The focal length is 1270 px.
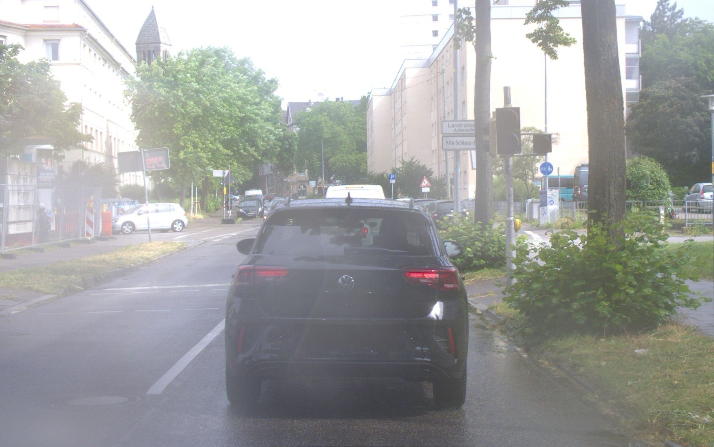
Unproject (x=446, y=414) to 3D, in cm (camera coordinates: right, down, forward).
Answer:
(62, 131, 861)

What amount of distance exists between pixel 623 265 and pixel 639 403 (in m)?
3.66

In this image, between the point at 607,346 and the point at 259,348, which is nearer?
the point at 259,348

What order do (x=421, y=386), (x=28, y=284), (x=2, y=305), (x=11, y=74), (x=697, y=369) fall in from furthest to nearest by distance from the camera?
(x=11, y=74), (x=28, y=284), (x=2, y=305), (x=697, y=369), (x=421, y=386)

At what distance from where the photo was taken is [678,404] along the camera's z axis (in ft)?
29.7

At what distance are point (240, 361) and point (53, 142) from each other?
4611 centimetres

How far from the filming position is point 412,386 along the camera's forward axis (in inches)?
337

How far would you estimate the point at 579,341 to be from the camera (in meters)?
12.7

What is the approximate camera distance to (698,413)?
28.8 ft

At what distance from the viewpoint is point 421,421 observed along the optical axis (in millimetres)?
8707

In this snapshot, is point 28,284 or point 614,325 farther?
point 28,284

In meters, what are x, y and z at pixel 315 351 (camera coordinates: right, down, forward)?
(-0.25, 0.87, 8.41)

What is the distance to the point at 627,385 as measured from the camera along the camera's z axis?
9.90 metres

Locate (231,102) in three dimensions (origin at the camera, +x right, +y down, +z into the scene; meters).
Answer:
(-7.58, -7.10, 78.34)

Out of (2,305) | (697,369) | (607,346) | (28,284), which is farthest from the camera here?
(28,284)

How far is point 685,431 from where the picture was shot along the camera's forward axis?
8114mm

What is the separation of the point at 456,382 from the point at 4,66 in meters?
47.7

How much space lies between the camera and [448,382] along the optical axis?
864 centimetres

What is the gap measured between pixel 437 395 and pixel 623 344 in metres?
4.15

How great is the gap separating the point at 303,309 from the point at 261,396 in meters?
0.66

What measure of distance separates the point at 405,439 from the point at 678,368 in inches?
124

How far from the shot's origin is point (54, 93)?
5570cm
